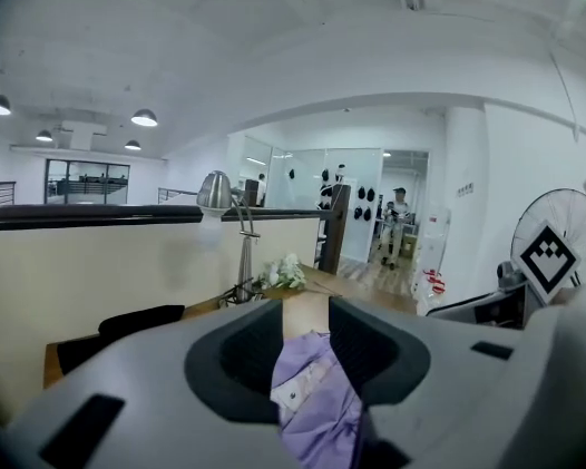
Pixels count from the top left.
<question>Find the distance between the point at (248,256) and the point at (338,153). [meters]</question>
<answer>That's roughly 3.633 m.</answer>
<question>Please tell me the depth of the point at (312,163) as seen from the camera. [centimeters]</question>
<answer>Maybe 377.8 cm.</answer>
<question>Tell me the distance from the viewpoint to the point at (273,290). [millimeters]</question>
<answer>Estimated at 629 mm.</answer>
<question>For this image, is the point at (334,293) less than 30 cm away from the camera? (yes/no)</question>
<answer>No</answer>
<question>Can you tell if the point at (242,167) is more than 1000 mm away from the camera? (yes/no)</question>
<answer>Yes</answer>
